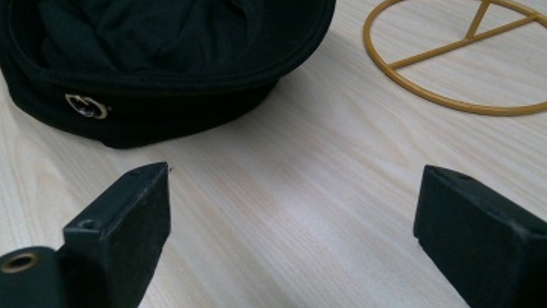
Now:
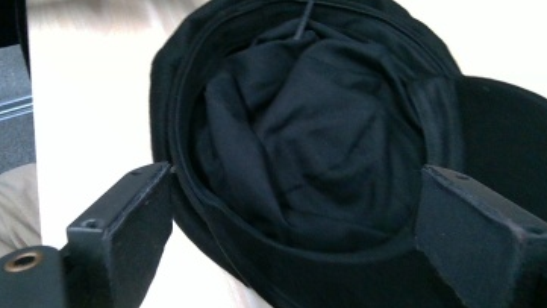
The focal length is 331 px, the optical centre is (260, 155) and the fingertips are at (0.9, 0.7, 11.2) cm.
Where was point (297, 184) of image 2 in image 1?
[142, 67]
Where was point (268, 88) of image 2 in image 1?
out of view
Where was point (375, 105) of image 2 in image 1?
out of view
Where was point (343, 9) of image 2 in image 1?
out of view
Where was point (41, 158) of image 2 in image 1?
out of view
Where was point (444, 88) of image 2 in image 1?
out of view
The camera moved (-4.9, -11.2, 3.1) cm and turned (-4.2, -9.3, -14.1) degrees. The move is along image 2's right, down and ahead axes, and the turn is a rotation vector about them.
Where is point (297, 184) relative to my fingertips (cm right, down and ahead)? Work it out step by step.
In image 1: (142, 67)
Lens distortion: small
With the camera's turn undone = (142, 67) rotated by (4.2, 9.3, 14.1) degrees = (224, 25)
Shift in y = 25 - 184 = -159 px
Pixels from centre = 25 - 155 = -130 px
Depth = (focal length * move down - pixels from centre * move ahead) / shift = (331 * (-11.2) - (-130) * 3.1) / (-159) = (-3707.2 - (-403)) / (-159) = -3304.2 / (-159) = 20.8 cm
Right of the camera = (x - centre x) * depth / focal length = (297 - 260) * 20.8 / 331 = 2.3 cm
Down from the camera = (y - centre y) * depth / focal length = (184 - 155) * 20.8 / 331 = 1.8 cm
Offset = (right, down, depth) - fingertips = (2.3, 1.8, 20.8) - (0.9, 0.7, 11.2) = (1.4, 1.1, 9.6) cm
Between the fingers? no
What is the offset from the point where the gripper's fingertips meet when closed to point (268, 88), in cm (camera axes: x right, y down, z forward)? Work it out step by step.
In image 1: out of view, so can't triangulate
Depth ~ 22.6 cm
Right of the camera = (x - centre x) * depth / focal length = (268 - 260) * 22.6 / 331 = 0.5 cm
Down from the camera = (y - centre y) * depth / focal length = (88 - 155) * 22.6 / 331 = -4.6 cm
Offset = (right, down, depth) - fingertips = (0.5, -4.6, 22.6) - (0.9, 0.7, 11.2) = (-0.4, -5.3, 11.4) cm
Between the fingers? no
